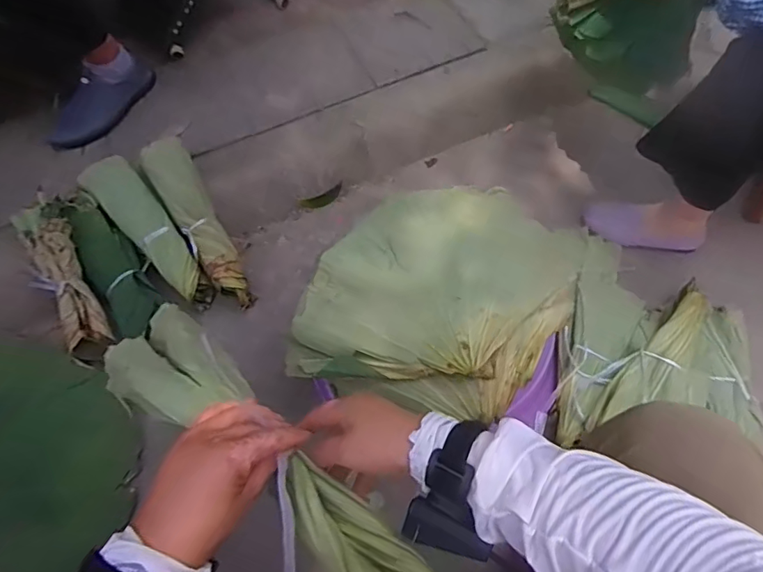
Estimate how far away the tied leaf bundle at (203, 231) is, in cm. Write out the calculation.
Opposite edges: (154, 142), (251, 306)
Physical span ≈ 38.9 cm
Span in the image = √((251 - 154)² + (306 - 142)²) = 191 px
Focal length ≈ 500 px
Depth = focal length × physical span / span in the image = 500 × 38.9 / 191 = 101.8 cm
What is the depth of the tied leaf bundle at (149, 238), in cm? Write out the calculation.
Opposite edges: (93, 163), (214, 297)
Physical span ≈ 36.4 cm
Span in the image = √((214 - 93)² + (297 - 163)²) = 181 px
Depth = focal length × physical span / span in the image = 500 × 36.4 / 181 = 100.6 cm
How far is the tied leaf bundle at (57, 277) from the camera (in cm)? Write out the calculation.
Opposite edges: (50, 196), (79, 361)
Physical span ≈ 32.6 cm
Span in the image = √((79 - 50)² + (361 - 196)²) = 168 px
Depth = focal length × physical span / span in the image = 500 × 32.6 / 168 = 97.0 cm
